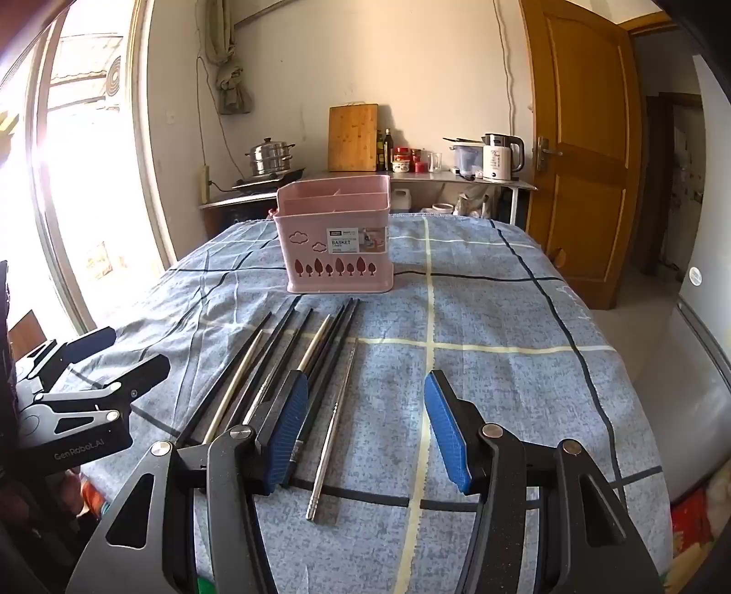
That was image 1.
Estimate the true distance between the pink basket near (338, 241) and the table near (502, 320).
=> My estimate is 21.8 cm.
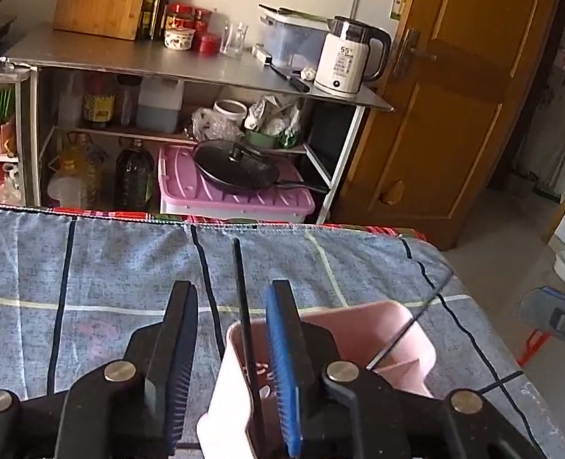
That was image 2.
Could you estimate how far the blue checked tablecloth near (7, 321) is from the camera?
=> About 33.8 cm from the camera.
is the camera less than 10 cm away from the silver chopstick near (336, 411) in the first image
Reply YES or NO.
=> NO
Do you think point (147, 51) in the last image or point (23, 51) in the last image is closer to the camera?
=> It's point (23, 51) in the last image.
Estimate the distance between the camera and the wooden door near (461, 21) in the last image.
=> Depth: 127.9 cm.
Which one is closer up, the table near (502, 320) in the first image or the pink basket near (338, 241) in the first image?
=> The table is nearer the lens.
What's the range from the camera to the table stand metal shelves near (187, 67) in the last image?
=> Depth: 113.1 cm.
